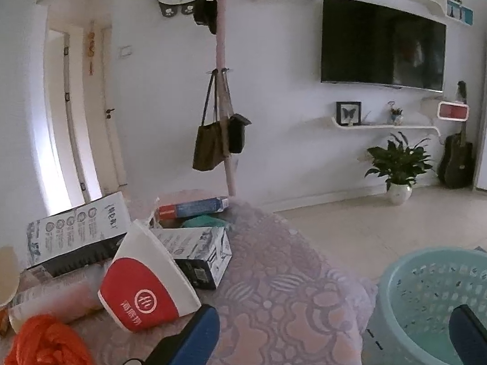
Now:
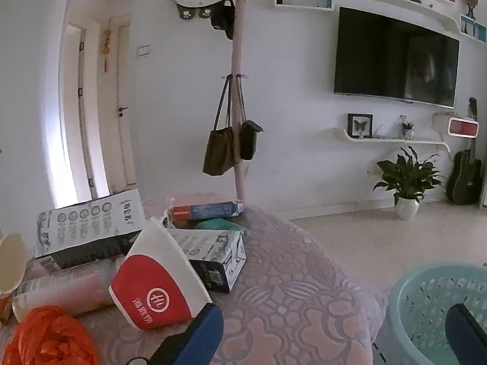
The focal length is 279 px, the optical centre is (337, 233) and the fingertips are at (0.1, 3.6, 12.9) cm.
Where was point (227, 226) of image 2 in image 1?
[212, 223]
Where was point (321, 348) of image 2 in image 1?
[307, 341]
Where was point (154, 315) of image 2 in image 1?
[142, 316]
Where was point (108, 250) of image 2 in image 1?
[95, 255]
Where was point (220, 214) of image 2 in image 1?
[205, 211]
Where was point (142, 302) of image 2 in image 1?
[130, 305]
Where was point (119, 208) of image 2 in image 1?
[104, 212]
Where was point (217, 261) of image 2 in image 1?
[201, 259]
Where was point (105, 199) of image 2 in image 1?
[90, 204]
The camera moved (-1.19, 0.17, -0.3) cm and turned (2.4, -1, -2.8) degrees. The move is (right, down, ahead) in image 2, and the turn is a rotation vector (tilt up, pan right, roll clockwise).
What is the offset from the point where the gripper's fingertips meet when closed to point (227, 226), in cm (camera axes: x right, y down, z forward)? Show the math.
Same point in image 1: (212, 223)
Lens distortion: small
Corrected for the turn = (212, 223) rotated by (-2.4, 1, 2.8) degrees = (218, 229)
Parallax in x = 218 − 227 = -9 px, too small to triangulate
Estimated depth ≈ 31.3 cm
Right of the camera ≈ -13.1 cm
Down from the camera ≈ -0.8 cm
From the fingertips = (right, down, depth) − fingertips = (-13.1, -0.8, 31.3) − (0.1, 3.6, 12.9) = (-13.2, -4.4, 18.4) cm
Between the fingers? no
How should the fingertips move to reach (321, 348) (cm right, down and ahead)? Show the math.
Same point in image 1: (307, 341)
Lens distortion: too large to triangulate
Estimated depth ≈ 20.1 cm
Right of the camera ≈ -1.2 cm
Down from the camera ≈ 8.9 cm
From the fingertips = (right, down, depth) − fingertips = (-1.2, 8.9, 20.1) − (0.1, 3.6, 12.9) = (-1.3, 5.3, 7.2) cm
Between the fingers? no
